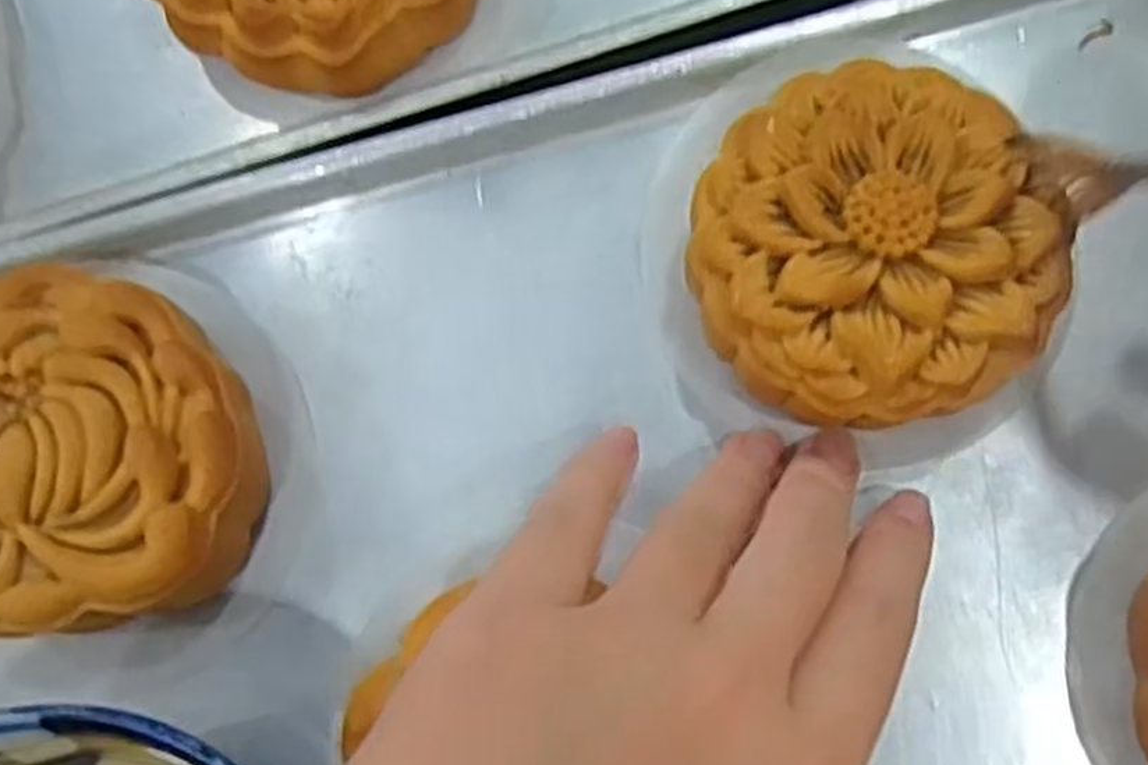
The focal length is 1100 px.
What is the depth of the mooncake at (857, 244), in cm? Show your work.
Edges: (686, 244), (1072, 244)
Physical span ≈ 8.2 cm
Apparent span = 1072 - 686 = 386 px
Distance from the camera = focal length * physical span / apparent span = 1100 * 8.2 / 386 = 23.4 cm
